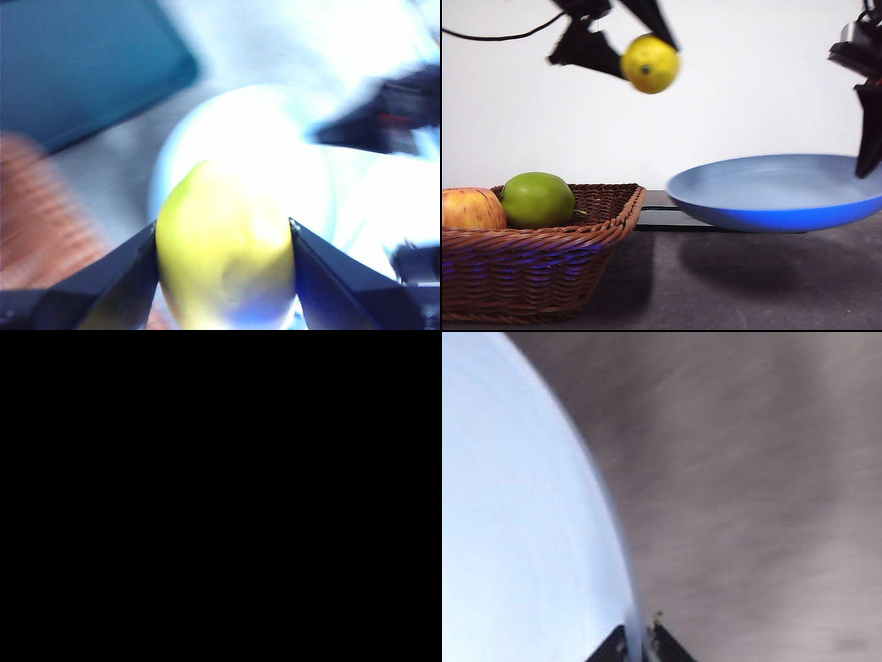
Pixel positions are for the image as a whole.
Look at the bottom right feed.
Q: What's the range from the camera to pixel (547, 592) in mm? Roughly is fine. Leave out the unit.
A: 158
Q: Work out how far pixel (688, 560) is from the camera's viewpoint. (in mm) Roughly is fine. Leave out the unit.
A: 220
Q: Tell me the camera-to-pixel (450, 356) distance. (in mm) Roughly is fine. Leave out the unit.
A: 150
